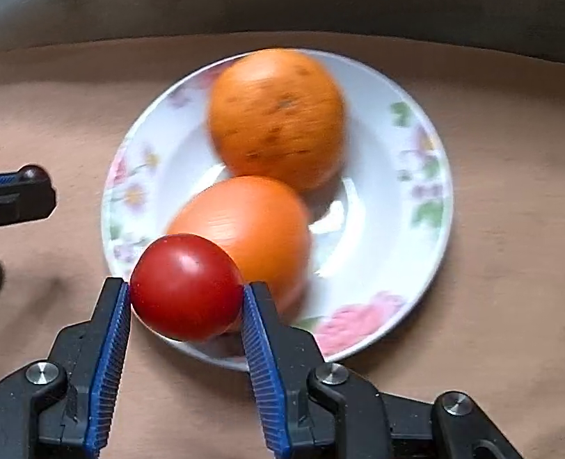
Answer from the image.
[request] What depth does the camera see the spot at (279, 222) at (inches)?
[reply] 6.7 in
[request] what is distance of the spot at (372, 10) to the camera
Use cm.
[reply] 23.6 cm
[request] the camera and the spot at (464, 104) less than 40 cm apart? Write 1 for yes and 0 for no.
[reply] 1
